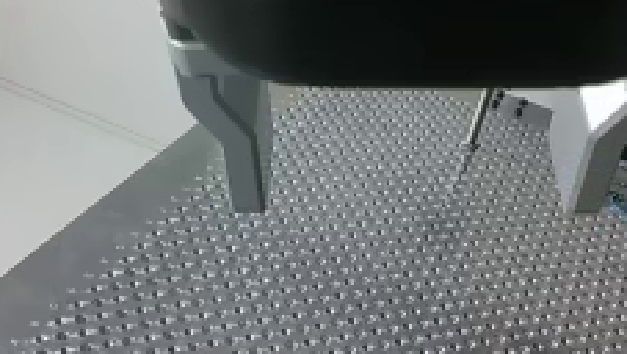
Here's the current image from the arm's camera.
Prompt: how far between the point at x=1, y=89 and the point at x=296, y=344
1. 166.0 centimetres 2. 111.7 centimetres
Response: 1

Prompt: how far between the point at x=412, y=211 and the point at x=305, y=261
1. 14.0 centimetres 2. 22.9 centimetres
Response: 1

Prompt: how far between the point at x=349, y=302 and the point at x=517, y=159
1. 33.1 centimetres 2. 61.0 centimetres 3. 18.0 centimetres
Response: 1

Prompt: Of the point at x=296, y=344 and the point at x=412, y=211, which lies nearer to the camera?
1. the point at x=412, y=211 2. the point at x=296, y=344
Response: 2

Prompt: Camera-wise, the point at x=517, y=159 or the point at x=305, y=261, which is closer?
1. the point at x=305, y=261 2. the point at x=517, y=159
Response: 1

